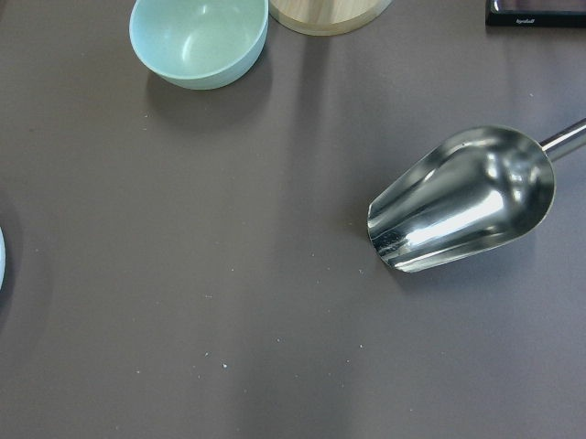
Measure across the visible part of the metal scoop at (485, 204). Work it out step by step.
Actual span ≈ 9.8 cm
Edge pixels: (462, 132), (499, 246)
Span in pixels = √((499 - 462)² + (246 - 132)²) = 120 px
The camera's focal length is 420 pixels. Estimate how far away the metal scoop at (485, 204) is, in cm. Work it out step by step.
Depth = focal length · actual span / span in pixels = 420 · 9.8 / 120 = 34.3 cm
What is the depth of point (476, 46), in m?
0.406
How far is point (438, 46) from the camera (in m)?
0.412
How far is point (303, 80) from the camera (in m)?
0.424
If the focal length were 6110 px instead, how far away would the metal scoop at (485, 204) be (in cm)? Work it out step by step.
Depth = focal length · actual span / span in pixels = 6110 · 9.8 / 120 = 499.0 cm
